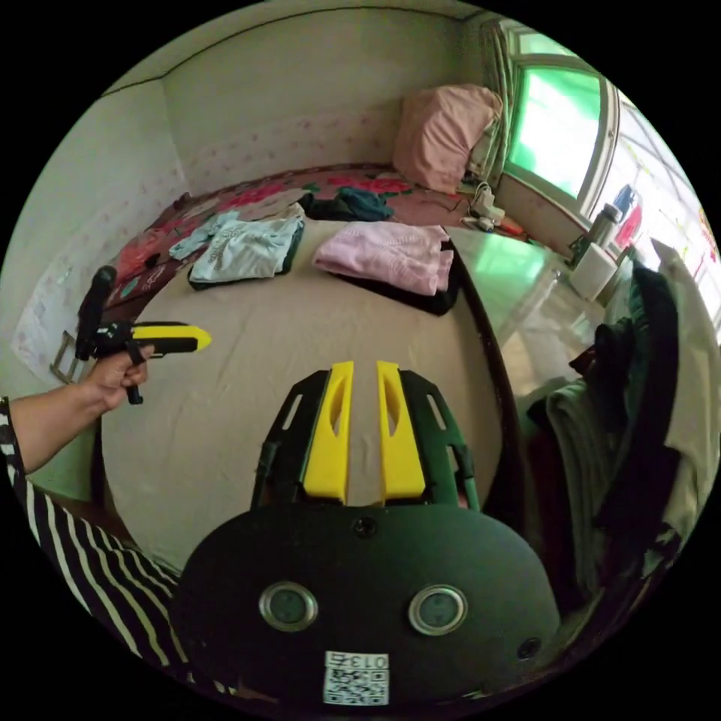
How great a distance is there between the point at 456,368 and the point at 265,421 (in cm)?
29.0

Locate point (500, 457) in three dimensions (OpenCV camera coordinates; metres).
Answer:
(0.191, 0.125, 0.240)

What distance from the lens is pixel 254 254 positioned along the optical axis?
0.391 meters

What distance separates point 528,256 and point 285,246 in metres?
0.625

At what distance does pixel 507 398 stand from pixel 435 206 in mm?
907

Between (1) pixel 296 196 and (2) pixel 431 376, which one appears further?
(1) pixel 296 196

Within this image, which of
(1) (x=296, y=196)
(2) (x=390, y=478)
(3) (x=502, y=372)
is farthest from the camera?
(1) (x=296, y=196)

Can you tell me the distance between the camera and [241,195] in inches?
42.65

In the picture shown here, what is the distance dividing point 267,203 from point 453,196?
998mm

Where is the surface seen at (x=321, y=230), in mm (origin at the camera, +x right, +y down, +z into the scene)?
(-116, -381, 514)

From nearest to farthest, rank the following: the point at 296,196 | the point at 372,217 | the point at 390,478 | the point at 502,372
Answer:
1. the point at 390,478
2. the point at 502,372
3. the point at 372,217
4. the point at 296,196

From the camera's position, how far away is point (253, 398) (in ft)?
0.932

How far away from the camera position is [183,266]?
1.931 feet

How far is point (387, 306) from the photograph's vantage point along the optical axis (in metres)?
0.366

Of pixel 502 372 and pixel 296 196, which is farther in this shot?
pixel 296 196

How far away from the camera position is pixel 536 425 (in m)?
0.196

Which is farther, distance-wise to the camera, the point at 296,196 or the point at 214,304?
the point at 296,196

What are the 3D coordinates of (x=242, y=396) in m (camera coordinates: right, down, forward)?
(-0.180, 0.044, 0.285)

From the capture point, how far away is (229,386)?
29.4 cm

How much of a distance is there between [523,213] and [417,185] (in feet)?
2.028

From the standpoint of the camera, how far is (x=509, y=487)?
210 mm

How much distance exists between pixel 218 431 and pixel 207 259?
413 millimetres

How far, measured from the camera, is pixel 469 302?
0.361 m
